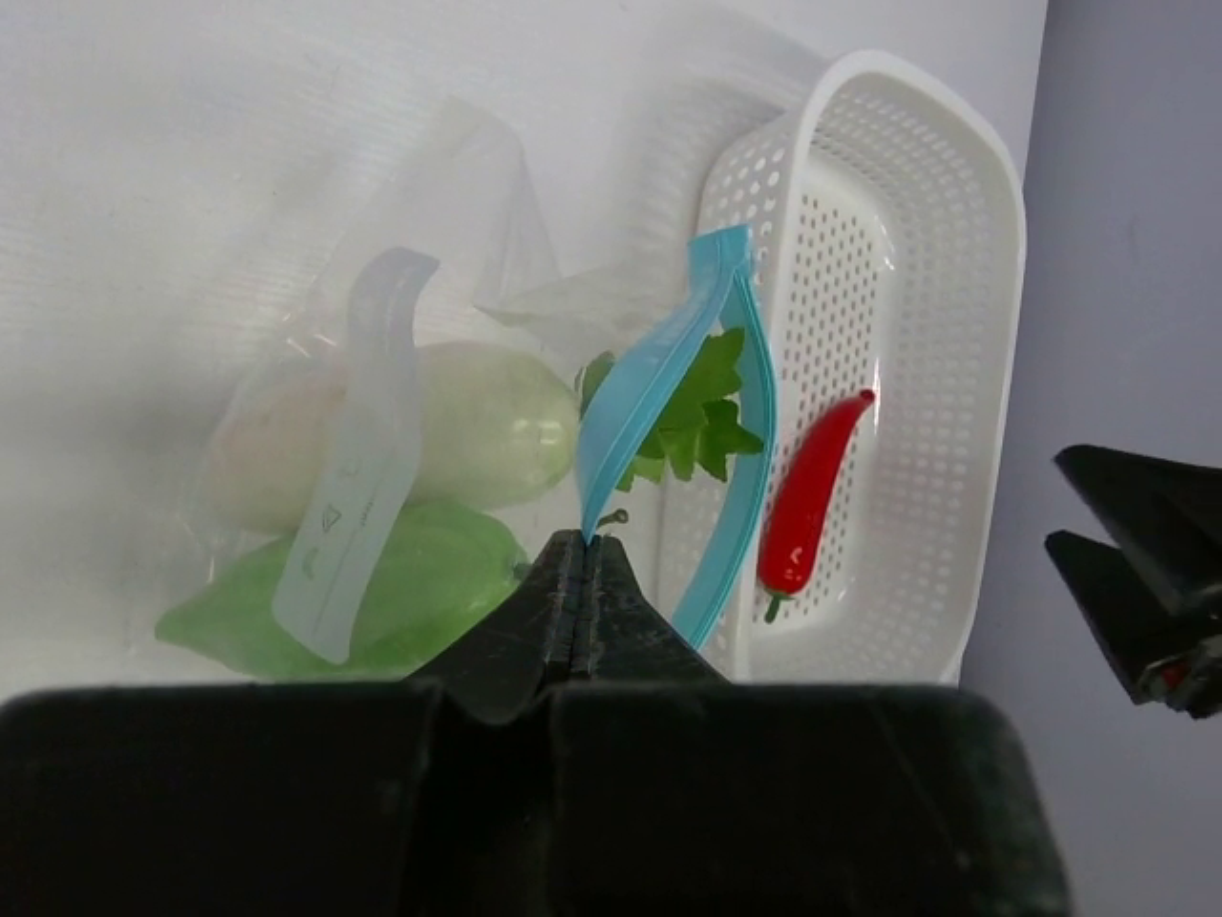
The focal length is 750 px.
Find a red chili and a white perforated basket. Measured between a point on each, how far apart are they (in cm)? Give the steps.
Red chili: at (799, 511), depth ~ 45.6 cm
White perforated basket: at (875, 195), depth ~ 48.7 cm
Gap in the image plane ~ 21.3 cm
Depth gap = 48.7 - 45.6 = 3.1 cm
Distance = sqrt(gap in the image plane**2 + depth gap**2) = sqrt(21.3**2 + 3.1**2) = 21.5 cm
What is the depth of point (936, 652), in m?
0.484
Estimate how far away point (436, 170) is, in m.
0.310
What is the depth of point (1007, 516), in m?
0.697
